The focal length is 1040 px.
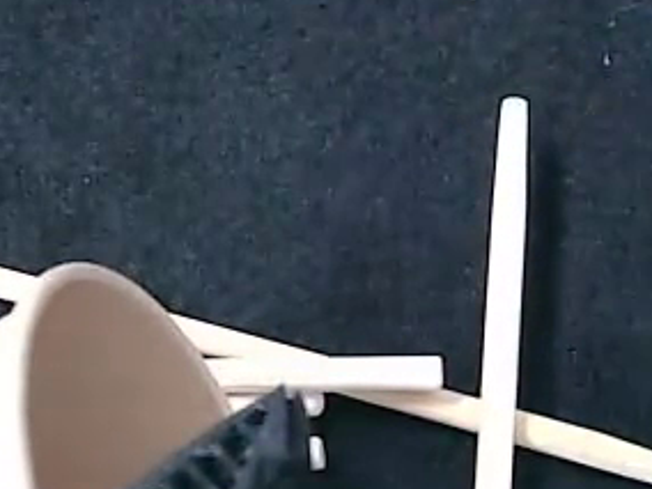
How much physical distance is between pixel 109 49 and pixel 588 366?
0.374 ft

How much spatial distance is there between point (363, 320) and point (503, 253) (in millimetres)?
28

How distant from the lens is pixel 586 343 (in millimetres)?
178

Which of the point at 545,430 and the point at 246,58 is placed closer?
the point at 545,430

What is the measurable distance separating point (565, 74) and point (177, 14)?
79 millimetres

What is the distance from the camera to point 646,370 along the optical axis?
17.4cm

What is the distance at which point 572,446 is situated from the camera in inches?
6.69

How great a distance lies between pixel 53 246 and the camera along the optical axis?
20.3 cm

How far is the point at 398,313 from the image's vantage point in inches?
7.31

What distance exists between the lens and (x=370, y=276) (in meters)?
0.189

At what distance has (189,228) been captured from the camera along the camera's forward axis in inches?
7.83

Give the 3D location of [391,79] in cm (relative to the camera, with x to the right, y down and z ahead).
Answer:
(1.3, -3.2, 20.1)

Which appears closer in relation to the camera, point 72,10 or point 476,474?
point 476,474

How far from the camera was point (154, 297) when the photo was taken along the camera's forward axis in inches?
7.69

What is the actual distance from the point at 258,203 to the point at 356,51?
0.118 ft

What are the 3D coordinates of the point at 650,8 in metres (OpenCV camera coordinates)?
(0.061, -0.045, 0.195)

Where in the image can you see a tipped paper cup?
[10,462]
